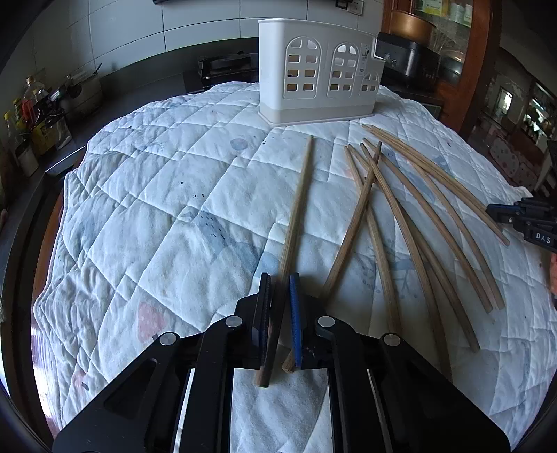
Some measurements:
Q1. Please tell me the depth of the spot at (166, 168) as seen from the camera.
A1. 200 millimeters.

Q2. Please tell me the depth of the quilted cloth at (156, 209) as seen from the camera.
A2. 165 millimeters.

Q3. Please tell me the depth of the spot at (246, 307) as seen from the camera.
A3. 89 millimeters.

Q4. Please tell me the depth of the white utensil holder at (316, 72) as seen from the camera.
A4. 211 millimeters.

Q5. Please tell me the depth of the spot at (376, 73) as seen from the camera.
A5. 241 millimeters.

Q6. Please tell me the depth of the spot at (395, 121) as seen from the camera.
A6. 303 millimeters.

